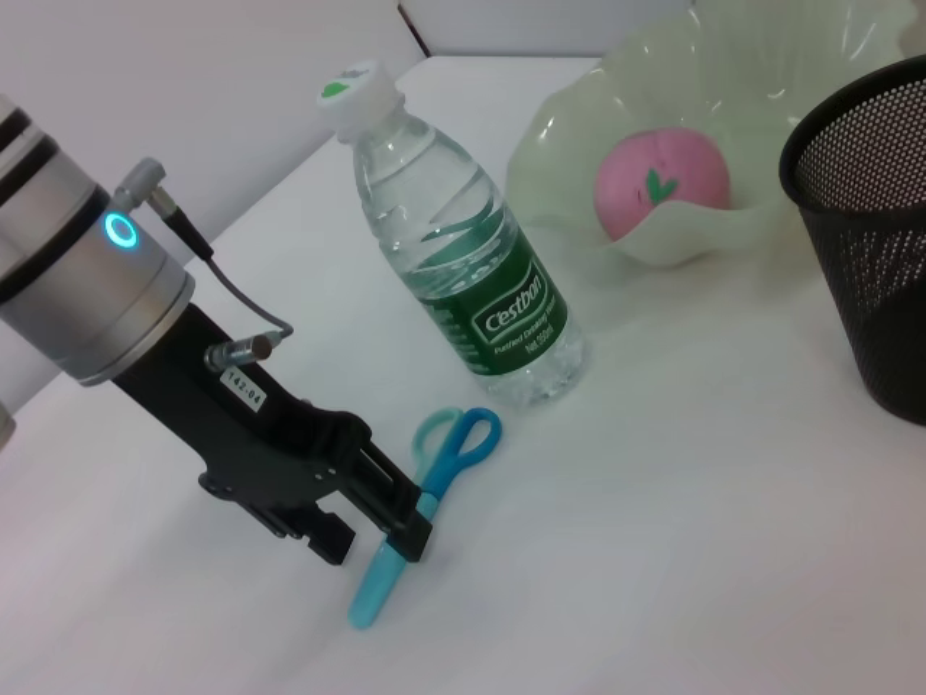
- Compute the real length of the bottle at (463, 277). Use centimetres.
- 18.0 centimetres.
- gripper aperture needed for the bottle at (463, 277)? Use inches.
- 2.2 inches.
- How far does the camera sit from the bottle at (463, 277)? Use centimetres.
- 37.1 centimetres.
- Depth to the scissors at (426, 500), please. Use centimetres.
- 41.3 centimetres.
